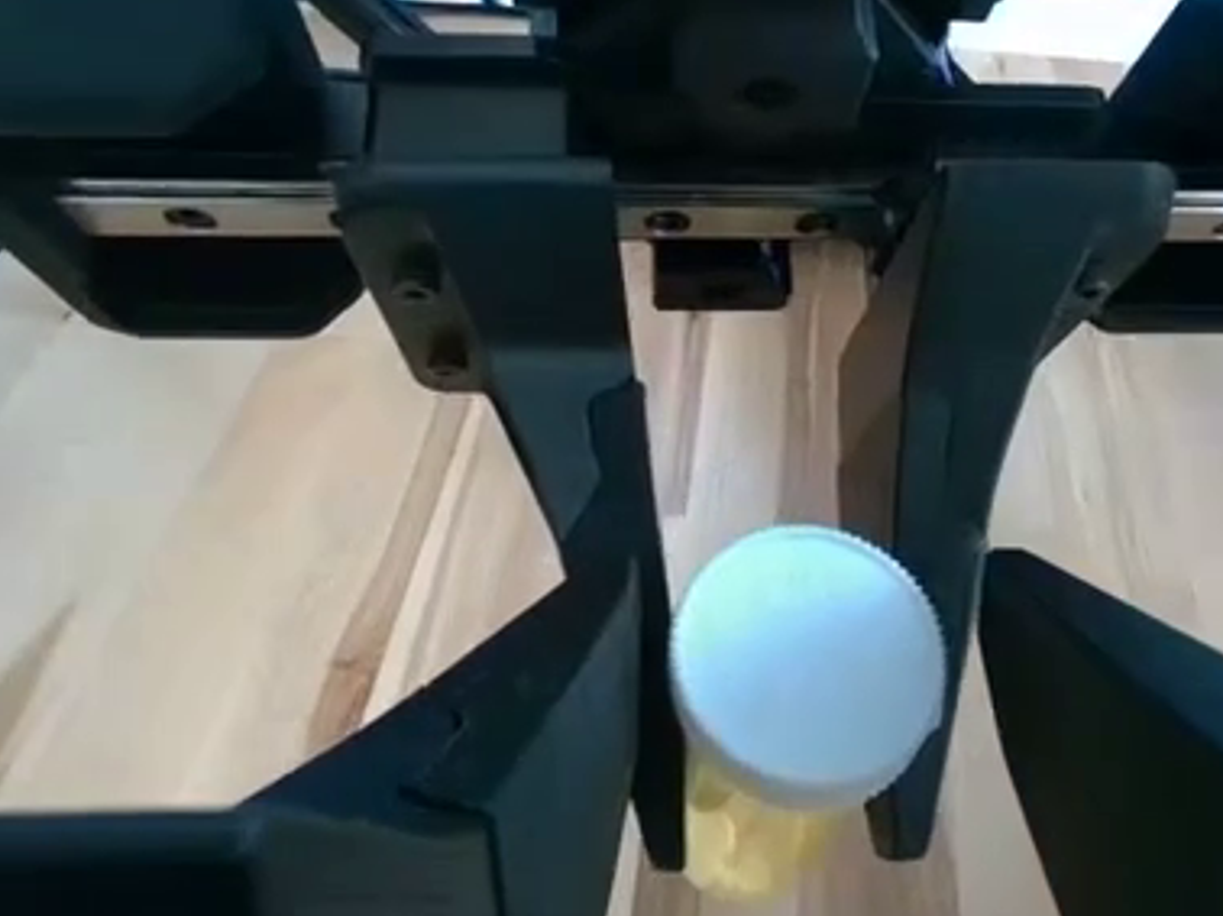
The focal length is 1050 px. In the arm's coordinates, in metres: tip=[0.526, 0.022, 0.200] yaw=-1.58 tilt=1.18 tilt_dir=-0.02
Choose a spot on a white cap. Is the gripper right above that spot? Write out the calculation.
White cap: pixel (807, 626)
Going straight down, the gripper lands at: (831, 589)
Offset right in the image ≈ -0.004 m
Offset up in the image ≈ -0.009 m
Image right, in the arm's axes = (cos(yaw), sin(yaw)) = (cos(-1.58), sin(-1.58)) = (-0.009, -1.000)
Image up, in the arm's axes = (-sin(yaw), cos(yaw)) = (1.000, -0.009)
Move = offset right * image right + offset up * image up = -0.004 * (-0.009, -1.000) + (-0.009) * (1.000, -0.009) = (-0.009, 0.004) m
Goal = tip + move = (0.526, 0.022) + (-0.009, 0.004) = (0.517, 0.026) m
Distance to move = sqrt((-0.009)^2 + 0.004^2) = 0.010 m
Lined up (within 0.02 m)? 0.010 < 0.02, so yes
